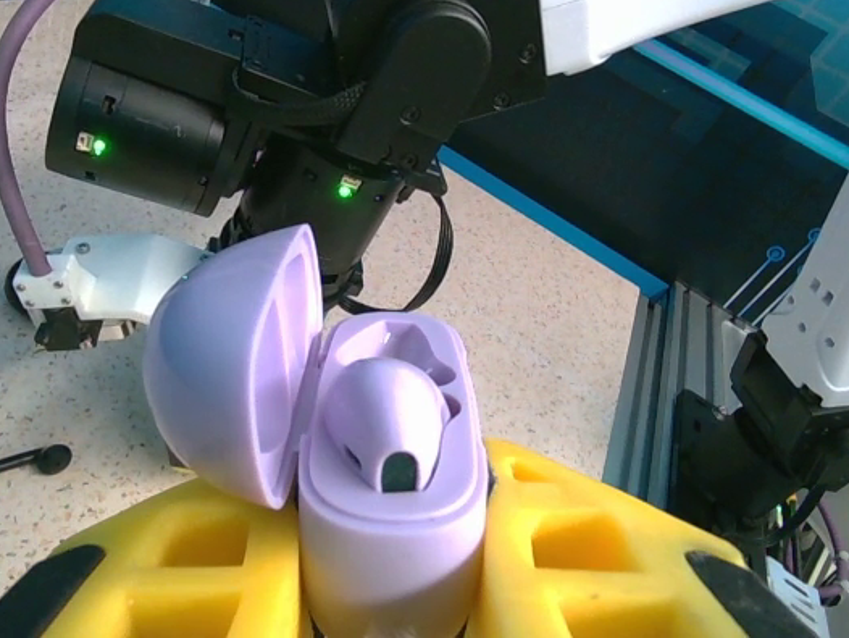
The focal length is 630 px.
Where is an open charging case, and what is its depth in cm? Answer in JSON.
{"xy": [431, 525], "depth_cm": 5.9}
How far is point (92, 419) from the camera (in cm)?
33.0
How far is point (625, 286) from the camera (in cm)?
67.8
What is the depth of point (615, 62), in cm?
68.0
